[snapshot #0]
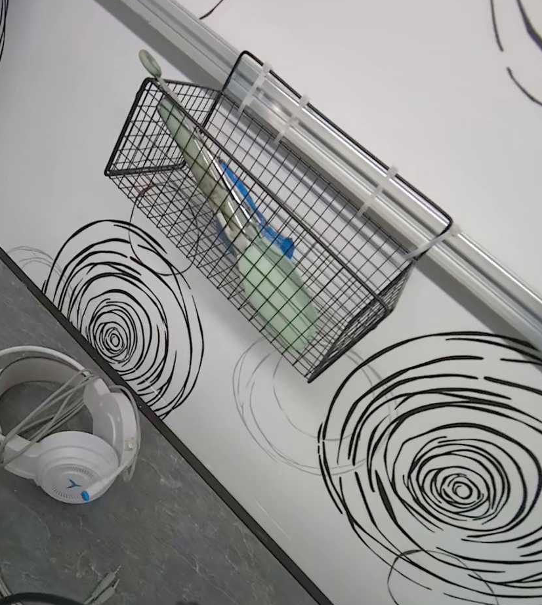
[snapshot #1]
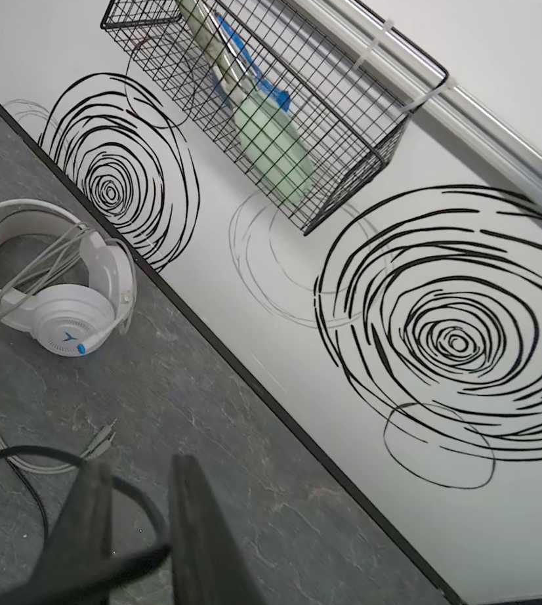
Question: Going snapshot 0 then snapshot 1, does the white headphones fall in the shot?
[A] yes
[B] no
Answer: [B] no

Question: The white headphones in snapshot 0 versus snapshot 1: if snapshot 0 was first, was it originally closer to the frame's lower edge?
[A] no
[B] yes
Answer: [B] yes

